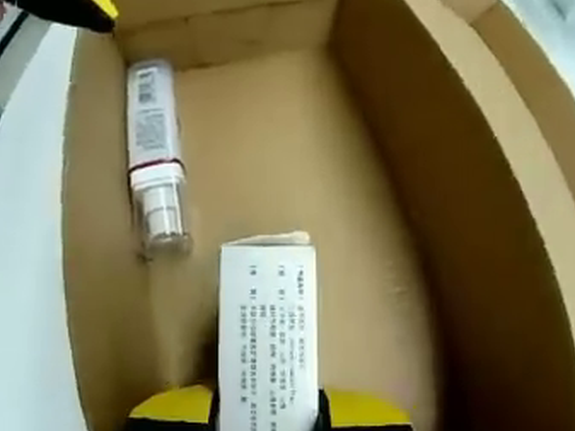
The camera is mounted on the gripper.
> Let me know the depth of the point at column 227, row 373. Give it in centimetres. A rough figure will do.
9 cm.
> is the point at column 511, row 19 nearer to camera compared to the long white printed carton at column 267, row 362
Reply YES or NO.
NO.
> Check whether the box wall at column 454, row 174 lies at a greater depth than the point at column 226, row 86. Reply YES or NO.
NO.
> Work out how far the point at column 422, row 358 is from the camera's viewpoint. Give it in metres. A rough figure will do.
0.17 m.
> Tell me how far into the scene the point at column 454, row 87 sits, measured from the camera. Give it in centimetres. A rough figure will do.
13 cm.
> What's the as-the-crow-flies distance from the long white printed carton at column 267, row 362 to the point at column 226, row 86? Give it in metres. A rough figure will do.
0.19 m.
